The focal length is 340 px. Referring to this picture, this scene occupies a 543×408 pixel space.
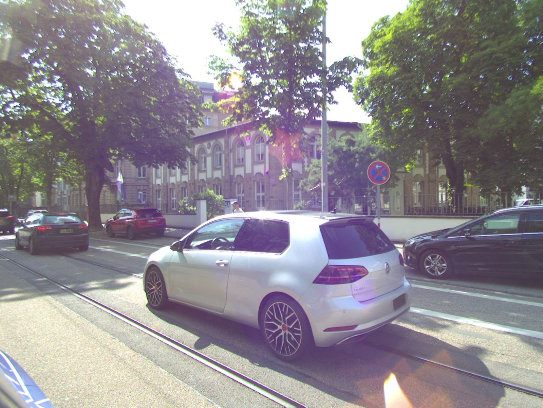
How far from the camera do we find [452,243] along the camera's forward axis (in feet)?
22.4

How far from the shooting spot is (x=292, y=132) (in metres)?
10.6

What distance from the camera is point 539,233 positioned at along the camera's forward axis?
5.89m

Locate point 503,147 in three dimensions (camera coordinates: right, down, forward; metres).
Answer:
(11.64, -2.75, 16.57)

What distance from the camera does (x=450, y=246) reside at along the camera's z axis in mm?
6906

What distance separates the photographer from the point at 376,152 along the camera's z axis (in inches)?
753

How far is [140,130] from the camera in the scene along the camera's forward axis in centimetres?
2441

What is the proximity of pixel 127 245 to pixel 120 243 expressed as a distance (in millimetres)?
1049

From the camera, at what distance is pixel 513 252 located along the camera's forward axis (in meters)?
6.12

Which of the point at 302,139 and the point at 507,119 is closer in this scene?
the point at 302,139

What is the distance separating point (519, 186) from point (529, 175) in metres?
0.67

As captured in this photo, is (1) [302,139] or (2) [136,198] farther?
(2) [136,198]

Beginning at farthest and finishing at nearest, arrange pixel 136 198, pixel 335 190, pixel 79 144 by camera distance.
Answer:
pixel 136 198
pixel 79 144
pixel 335 190

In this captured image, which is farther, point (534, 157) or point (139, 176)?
point (139, 176)

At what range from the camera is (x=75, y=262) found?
1002 cm

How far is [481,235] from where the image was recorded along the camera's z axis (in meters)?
6.48

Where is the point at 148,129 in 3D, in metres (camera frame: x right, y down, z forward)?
(-7.68, -4.54, 21.48)

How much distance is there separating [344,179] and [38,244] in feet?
48.1

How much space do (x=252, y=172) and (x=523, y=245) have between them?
22.4m

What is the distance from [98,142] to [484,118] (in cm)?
2542

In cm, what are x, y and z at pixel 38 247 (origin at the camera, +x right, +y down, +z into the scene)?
(-758, 138, 1129)

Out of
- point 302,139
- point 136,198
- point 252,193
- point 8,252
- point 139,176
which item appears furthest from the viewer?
point 139,176

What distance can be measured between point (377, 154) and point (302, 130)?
9.63m
